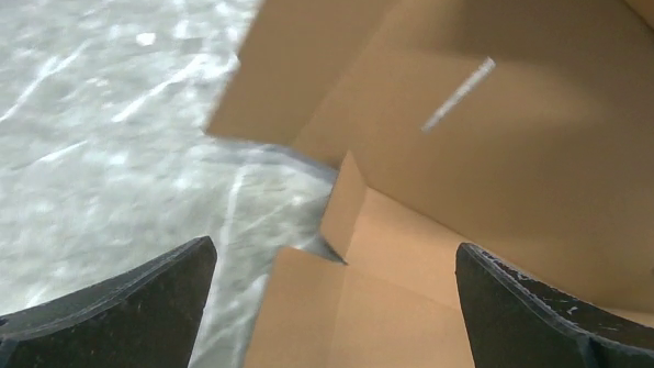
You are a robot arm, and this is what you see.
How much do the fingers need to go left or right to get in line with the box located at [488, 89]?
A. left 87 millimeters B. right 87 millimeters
B

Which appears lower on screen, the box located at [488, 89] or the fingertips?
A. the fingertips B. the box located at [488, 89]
A

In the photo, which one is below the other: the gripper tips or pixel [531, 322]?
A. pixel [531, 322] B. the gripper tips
A

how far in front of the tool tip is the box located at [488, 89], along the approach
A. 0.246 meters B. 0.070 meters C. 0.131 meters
C

